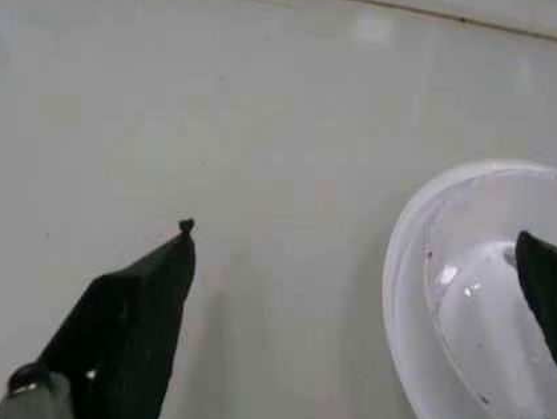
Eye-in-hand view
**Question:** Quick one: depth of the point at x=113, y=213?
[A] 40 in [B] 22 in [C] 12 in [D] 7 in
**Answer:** D

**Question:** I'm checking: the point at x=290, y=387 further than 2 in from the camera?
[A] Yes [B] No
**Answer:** A

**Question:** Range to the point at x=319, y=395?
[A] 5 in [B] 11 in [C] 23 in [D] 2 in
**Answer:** A

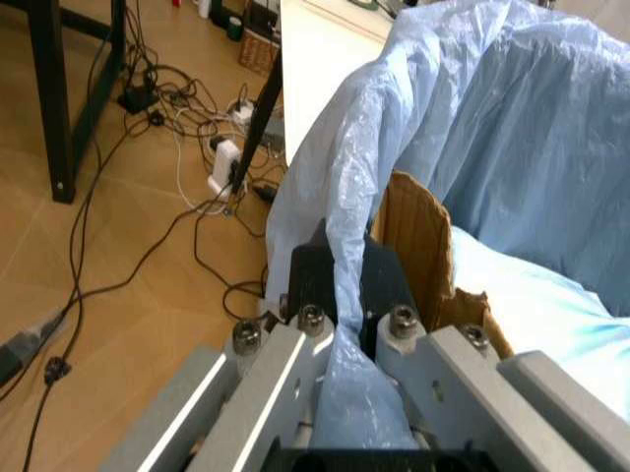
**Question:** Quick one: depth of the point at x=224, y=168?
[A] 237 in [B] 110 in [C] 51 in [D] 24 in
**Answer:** C

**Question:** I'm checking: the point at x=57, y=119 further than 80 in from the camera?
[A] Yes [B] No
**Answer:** B

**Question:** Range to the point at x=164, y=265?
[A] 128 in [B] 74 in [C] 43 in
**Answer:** C

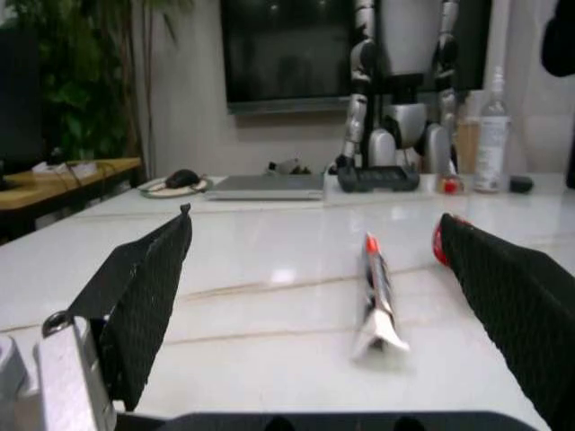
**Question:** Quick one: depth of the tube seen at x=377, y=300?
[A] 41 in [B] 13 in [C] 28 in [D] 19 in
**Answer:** B

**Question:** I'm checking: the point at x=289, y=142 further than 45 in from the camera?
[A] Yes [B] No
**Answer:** A

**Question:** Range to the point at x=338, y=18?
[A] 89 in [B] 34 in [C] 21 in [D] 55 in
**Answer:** A

